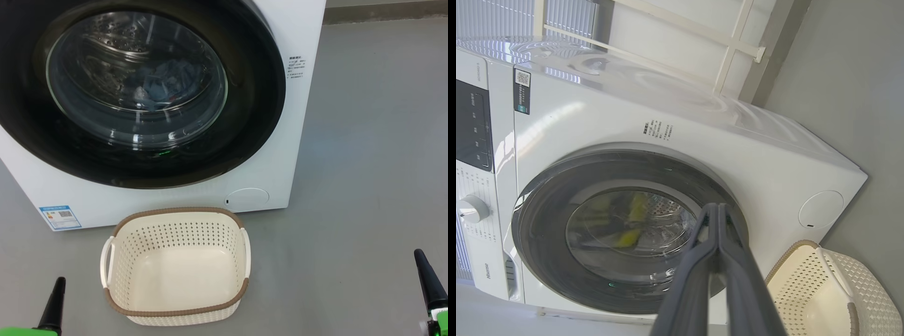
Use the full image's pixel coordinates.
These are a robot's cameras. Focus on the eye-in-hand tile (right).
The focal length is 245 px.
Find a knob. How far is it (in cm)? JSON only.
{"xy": [473, 208], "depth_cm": 43.5}
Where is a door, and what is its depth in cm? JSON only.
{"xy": [542, 226], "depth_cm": 44.8}
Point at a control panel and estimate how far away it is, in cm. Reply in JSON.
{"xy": [468, 122], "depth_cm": 37.7}
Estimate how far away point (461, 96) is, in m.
0.359
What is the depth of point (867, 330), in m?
0.334
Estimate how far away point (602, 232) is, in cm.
54.2
